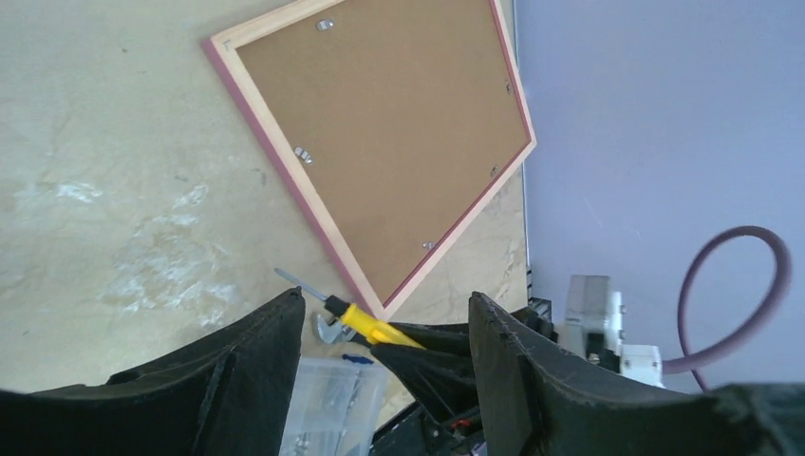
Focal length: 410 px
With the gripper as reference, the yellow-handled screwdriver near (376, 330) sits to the left.
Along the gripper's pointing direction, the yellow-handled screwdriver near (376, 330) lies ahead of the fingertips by 7.4 centimetres.
